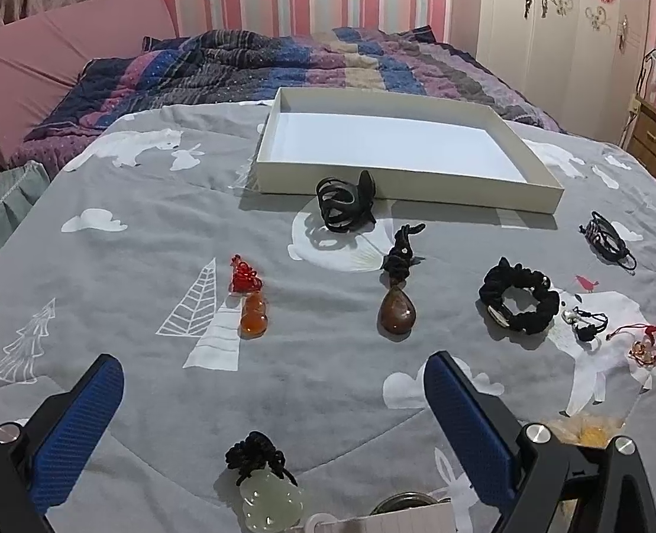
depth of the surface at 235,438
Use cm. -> 18.1 centimeters
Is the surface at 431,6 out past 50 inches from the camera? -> yep
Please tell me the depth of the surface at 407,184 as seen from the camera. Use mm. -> 338 millimeters
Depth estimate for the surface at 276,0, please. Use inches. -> 88.4 inches
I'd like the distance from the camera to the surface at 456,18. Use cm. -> 218.8 centimeters
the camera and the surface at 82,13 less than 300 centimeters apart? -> yep
